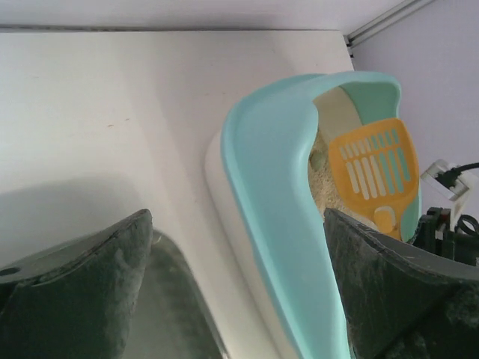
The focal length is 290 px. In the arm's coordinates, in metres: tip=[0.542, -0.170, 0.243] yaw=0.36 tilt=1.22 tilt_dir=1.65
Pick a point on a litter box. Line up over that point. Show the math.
Litter box: at (257, 157)
Going straight down, the gripper lands at: (119, 237)
Offset right in the image ≈ 0.101 m
Offset up in the image ≈ 0.079 m
Image right, in the arm's axes = (cos(yaw), sin(yaw)) = (cos(0.36), sin(0.36)) = (0.936, 0.352)
Image up, in the arm's axes = (-sin(yaw), cos(yaw)) = (-0.352, 0.936)
Move = offset right × image right + offset up × image up = 0.101 × (0.936, 0.352) + 0.079 × (-0.352, 0.936) = (0.067, 0.109) m
Goal = tip + move = (0.542, -0.170) + (0.067, 0.109) = (0.609, -0.061) m
Distance to move = √(0.067² + 0.109²) = 0.128 m
Lined up before the move (within 0.02 m)? 0.128 ≥ 0.02, so no
